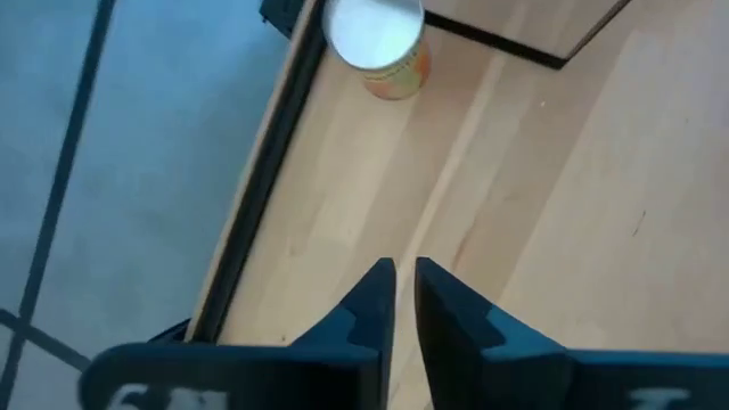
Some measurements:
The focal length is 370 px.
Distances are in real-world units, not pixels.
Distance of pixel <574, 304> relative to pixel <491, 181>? 0.130 meters.
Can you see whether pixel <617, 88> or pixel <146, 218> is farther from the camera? Pixel <146, 218>.
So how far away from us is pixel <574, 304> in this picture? 0.322 meters.
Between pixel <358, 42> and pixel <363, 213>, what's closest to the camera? Pixel <358, 42>.
